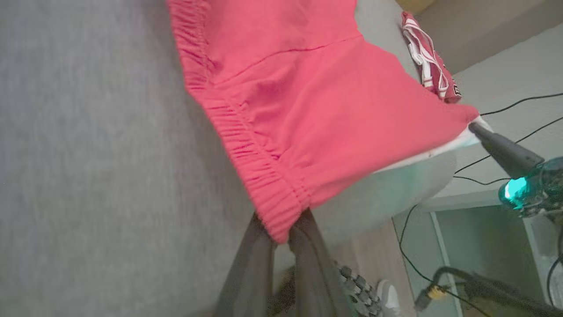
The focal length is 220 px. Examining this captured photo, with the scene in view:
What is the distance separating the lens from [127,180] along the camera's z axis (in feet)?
0.370

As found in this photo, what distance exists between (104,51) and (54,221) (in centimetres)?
9.2

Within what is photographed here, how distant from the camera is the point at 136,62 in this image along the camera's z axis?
0.403 ft

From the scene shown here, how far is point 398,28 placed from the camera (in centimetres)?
41.6

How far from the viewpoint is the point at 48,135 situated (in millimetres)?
97

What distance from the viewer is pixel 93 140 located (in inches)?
4.19

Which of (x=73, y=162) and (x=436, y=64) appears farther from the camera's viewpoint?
(x=436, y=64)

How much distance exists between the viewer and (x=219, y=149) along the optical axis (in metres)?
0.143

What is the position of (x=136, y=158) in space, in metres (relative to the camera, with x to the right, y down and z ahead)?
(-0.080, -0.005, 0.116)

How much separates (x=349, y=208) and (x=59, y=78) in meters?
0.227

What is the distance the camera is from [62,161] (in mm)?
98

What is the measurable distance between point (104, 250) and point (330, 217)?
0.529 feet

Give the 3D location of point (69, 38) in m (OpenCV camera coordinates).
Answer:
(-0.112, -0.069, 0.107)

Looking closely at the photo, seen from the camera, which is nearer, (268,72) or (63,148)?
(63,148)

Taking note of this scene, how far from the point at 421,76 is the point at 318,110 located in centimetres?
36.8

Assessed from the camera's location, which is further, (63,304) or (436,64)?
(436,64)

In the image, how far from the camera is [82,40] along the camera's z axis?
110 mm

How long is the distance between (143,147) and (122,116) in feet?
0.064

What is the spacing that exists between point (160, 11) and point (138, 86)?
5.8 cm

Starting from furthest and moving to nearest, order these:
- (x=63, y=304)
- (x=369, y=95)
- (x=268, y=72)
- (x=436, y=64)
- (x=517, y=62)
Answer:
1. (x=517, y=62)
2. (x=436, y=64)
3. (x=369, y=95)
4. (x=268, y=72)
5. (x=63, y=304)

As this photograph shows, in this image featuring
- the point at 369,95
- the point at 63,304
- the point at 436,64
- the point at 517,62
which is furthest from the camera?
the point at 517,62

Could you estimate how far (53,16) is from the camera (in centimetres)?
10.4

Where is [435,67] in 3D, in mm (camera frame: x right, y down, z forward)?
(295, -192, 401)
